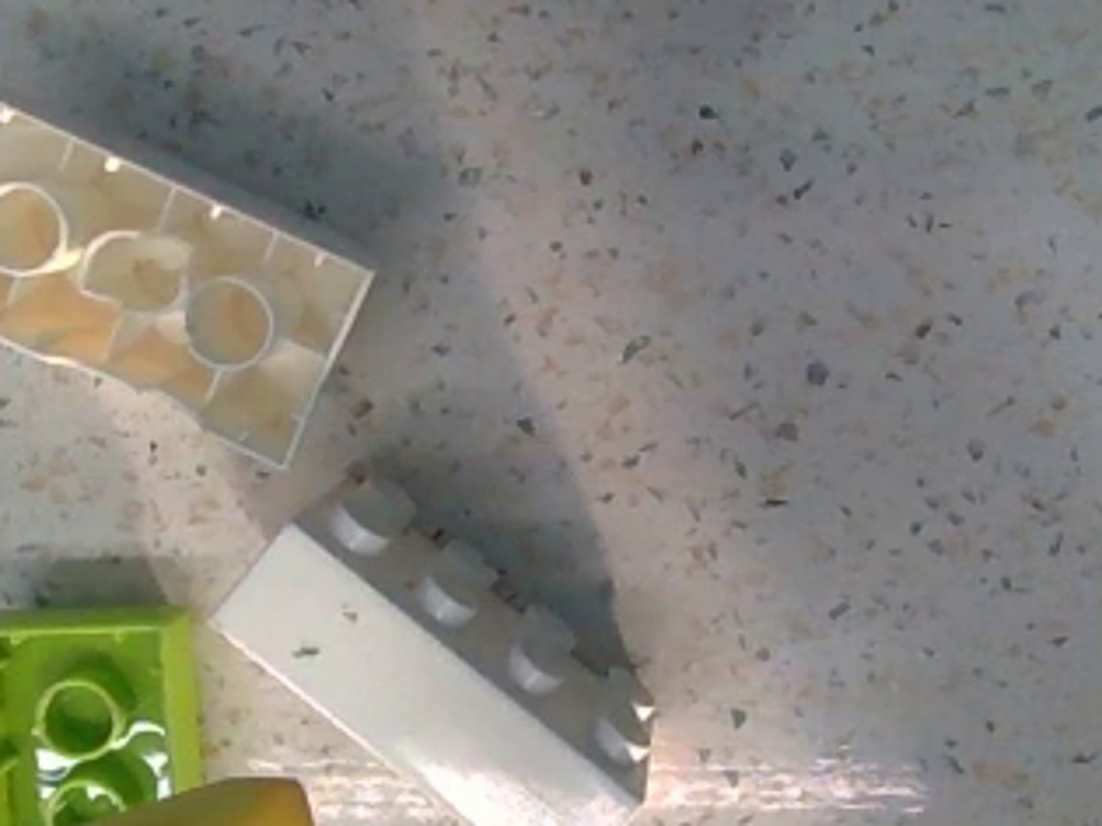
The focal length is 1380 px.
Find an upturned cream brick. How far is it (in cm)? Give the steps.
Pixel: (127, 267)
Edges: (79, 367), (166, 176)
Size in the image = sqrt((166 - 79)^2 + (367 - 176)^2) = 210 px
Real size ≈ 3.0 cm
Distance from the camera = focal length * real size / size in the image = 1380 * 3.0 / 210 = 19.7 cm
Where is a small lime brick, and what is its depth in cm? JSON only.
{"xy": [82, 726], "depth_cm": 21.2}
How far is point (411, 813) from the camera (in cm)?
22.4
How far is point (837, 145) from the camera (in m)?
0.213
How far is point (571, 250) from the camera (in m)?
0.214
